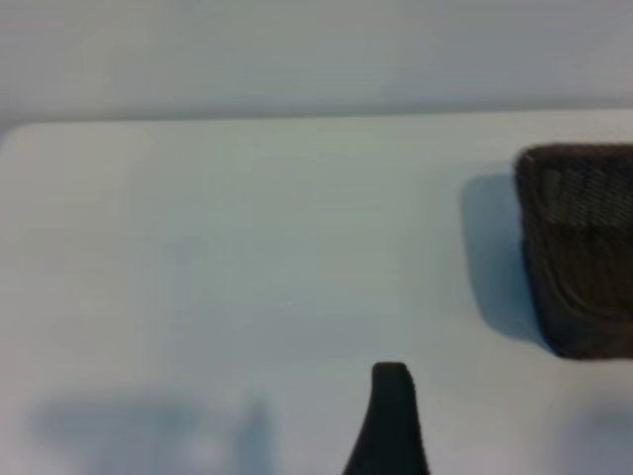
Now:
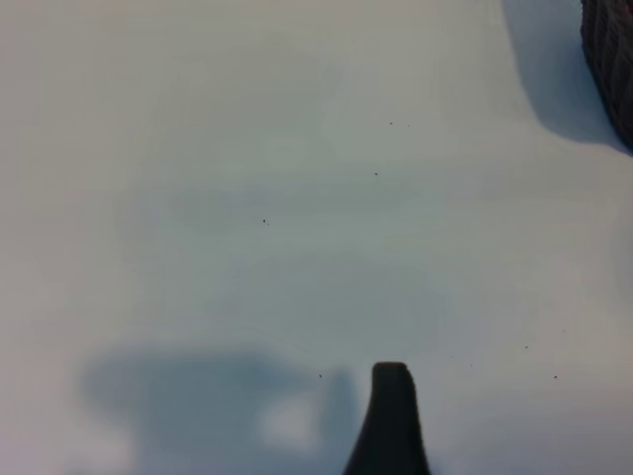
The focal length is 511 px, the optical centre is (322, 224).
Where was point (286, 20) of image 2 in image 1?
[287, 206]
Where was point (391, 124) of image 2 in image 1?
[363, 307]
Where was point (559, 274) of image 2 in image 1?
[482, 452]
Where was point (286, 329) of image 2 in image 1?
out of view
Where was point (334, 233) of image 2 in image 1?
[312, 402]
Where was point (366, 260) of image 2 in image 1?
[335, 428]
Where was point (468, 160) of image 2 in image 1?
[420, 345]
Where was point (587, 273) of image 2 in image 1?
[503, 452]
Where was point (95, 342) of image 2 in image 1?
out of view
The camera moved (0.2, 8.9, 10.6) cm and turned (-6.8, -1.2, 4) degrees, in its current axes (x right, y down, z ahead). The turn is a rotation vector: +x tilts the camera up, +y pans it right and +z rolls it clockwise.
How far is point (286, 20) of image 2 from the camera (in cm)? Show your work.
In image 1: (287, 206)
Lens distortion: small
Corrected for the turn = (287, 206) rotated by (6.8, 1.2, -4) degrees = (294, 147)
Parallax in y = 147 - 20 = 127 px
Pixels from centre = 147 - 224 = -77 px
Depth = (focal length * move down - pixels from centre * move ahead) / parallax = (511 * 8.9 - (-77) * 10.6) / 127 = (4547.9 - (-816.2)) / 127 = 5364.1 / 127 = 42.2 cm
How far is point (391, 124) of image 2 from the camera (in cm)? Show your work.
In image 1: (363, 307)
Lens distortion: small
Corrected for the turn = (363, 307) rotated by (6.8, 1.2, -4) degrees = (377, 242)
Parallax in y = 242 - 124 = 118 px
Pixels from centre = 242 - 224 = 18 px
Depth = (focal length * move down - pixels from centre * move ahead) / parallax = (511 * 8.9 - 18 * 10.6) / 118 = (4547.9 - 190.8) / 118 = 4357.1 / 118 = 36.9 cm
